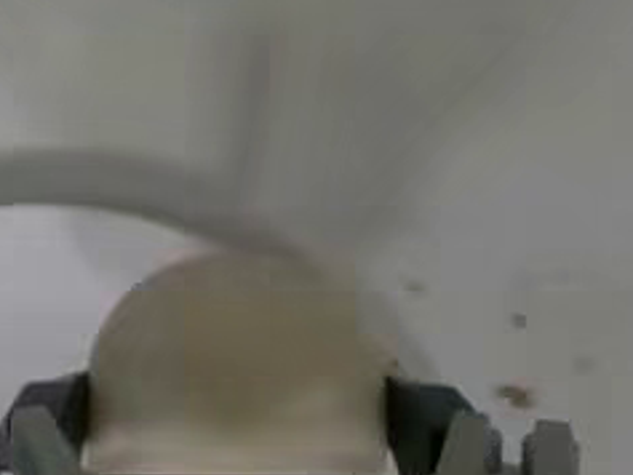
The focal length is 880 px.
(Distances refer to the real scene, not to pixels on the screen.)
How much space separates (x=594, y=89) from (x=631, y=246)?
71 millimetres

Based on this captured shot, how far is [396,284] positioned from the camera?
37.8 cm

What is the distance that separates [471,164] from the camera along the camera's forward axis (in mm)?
389

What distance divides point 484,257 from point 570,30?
11.0cm

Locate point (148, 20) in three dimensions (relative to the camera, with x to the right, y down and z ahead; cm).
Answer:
(-7.1, -9.1, 35.6)

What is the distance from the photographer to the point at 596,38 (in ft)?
1.333

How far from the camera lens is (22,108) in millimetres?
341

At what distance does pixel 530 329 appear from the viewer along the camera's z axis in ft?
1.285

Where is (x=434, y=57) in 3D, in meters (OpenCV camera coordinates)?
(0.050, -0.079, 0.387)

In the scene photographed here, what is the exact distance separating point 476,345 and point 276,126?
125 mm

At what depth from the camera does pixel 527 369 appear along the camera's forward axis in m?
0.390

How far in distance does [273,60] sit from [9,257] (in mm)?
137

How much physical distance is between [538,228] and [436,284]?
2.05 inches

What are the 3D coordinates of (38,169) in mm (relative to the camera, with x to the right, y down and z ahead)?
(-113, -27, 342)

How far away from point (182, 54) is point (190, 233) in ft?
0.246

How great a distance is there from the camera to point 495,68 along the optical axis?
0.394 m

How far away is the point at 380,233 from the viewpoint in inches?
14.84

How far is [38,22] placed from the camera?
0.344 m
